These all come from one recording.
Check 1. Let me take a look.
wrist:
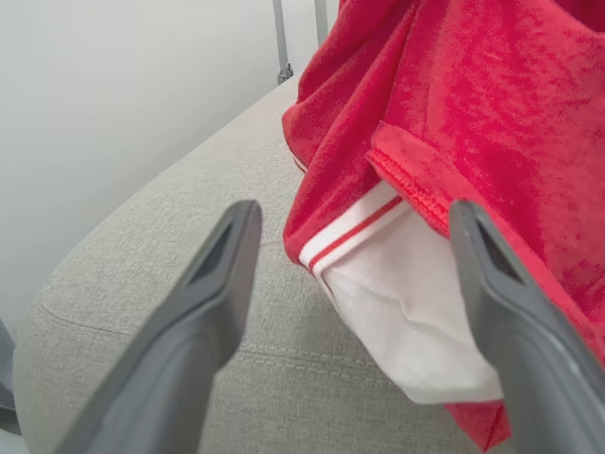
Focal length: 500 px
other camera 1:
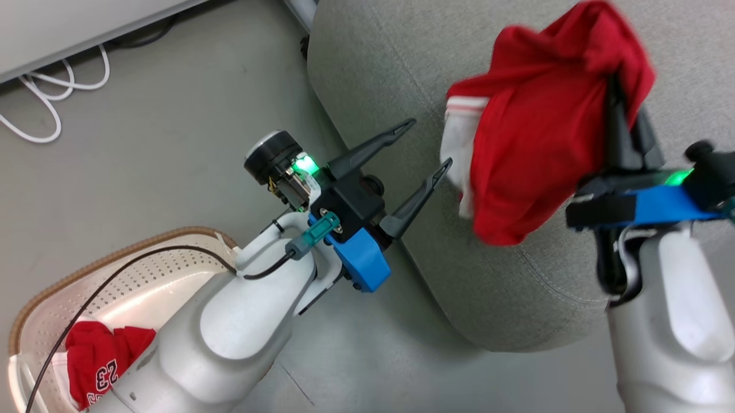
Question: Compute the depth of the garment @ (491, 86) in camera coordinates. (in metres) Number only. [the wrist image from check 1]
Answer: 0.158

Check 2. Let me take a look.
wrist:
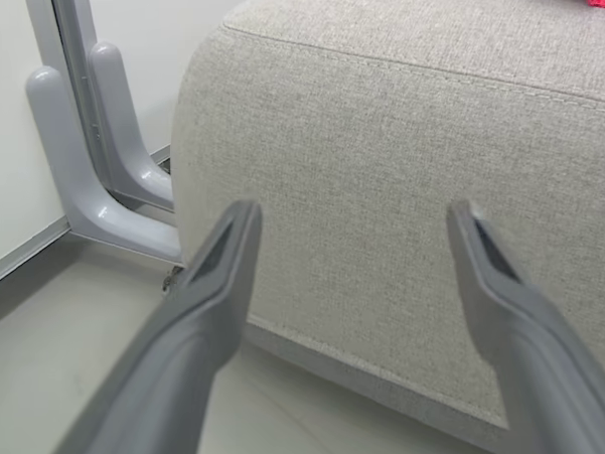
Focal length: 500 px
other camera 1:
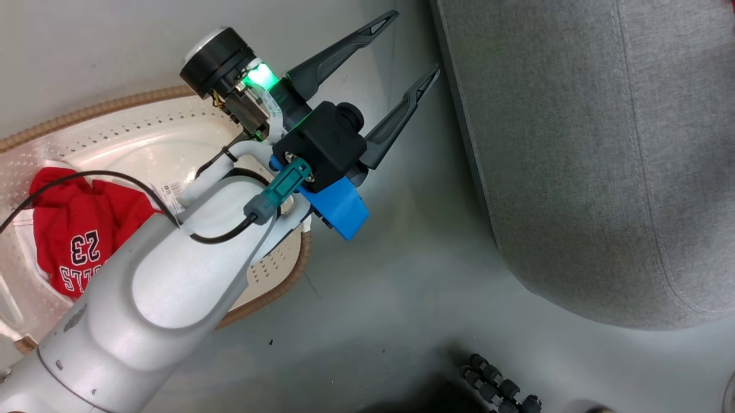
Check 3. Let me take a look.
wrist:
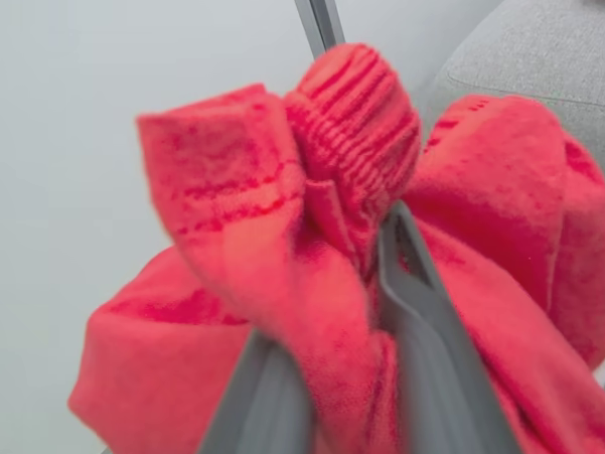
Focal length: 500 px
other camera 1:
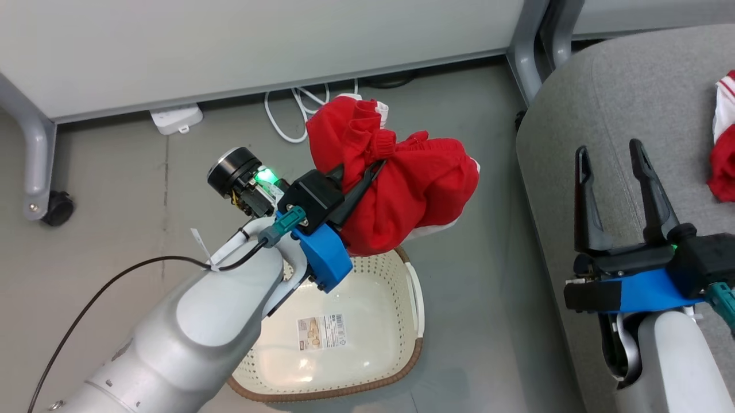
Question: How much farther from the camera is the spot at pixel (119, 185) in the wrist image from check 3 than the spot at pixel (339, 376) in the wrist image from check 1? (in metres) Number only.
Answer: 0.252

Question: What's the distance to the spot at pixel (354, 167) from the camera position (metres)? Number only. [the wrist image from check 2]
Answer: 0.274

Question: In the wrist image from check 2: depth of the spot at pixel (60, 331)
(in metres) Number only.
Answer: 0.554

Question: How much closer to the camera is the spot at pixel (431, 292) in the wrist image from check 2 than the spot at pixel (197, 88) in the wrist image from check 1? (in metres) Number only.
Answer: 0.735

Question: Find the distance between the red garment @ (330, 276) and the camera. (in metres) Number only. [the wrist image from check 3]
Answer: 0.081

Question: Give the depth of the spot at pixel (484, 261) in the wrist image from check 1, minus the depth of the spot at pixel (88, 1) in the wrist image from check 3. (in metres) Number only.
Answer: -0.373

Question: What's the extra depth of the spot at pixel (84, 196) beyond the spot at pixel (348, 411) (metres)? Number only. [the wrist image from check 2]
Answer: 0.103

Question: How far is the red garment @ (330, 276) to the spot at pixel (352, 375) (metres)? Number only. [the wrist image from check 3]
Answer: 0.017

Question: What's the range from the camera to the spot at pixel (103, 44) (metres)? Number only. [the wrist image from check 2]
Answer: 0.545

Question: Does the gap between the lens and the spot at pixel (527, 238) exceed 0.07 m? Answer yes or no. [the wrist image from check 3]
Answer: Yes

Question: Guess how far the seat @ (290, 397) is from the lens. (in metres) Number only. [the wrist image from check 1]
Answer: 0.290

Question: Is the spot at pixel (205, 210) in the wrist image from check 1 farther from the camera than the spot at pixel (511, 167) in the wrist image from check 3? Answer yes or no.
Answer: Yes

